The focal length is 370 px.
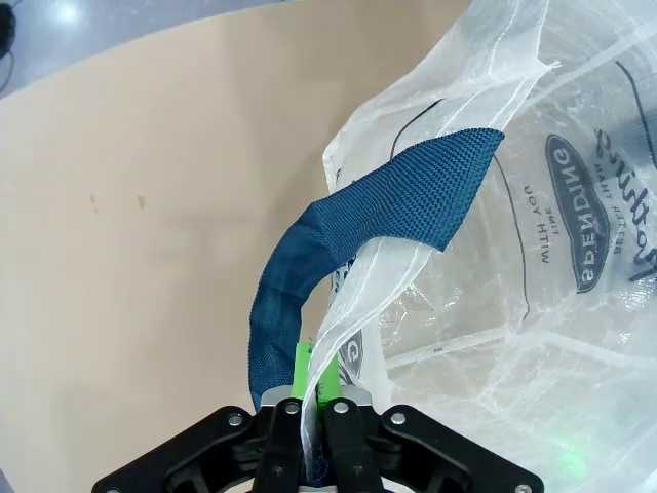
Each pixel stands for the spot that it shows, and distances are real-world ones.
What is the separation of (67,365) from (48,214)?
171mm

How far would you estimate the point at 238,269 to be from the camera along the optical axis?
0.367 metres

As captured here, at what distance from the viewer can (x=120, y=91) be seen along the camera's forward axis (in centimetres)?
33.4

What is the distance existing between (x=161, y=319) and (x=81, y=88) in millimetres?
287

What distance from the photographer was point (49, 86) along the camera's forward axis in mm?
315

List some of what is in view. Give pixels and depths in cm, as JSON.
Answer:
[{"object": "navy strap", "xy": [360, 231], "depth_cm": 11.8}]

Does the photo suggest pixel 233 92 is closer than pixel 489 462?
No

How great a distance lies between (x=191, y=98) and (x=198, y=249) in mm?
164

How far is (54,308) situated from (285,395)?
1.207 feet

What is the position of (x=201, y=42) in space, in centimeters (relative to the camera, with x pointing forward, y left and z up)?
(34.8, 15.2, 25.3)

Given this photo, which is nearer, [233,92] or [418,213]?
[418,213]

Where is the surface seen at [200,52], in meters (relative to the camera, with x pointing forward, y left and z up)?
(0.348, 0.151, 0.239)

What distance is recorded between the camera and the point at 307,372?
116 mm

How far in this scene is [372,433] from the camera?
0.098m

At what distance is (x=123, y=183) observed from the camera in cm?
34.2

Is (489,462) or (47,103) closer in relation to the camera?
(489,462)

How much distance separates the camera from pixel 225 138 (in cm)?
35.9

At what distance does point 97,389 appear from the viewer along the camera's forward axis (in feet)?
1.115
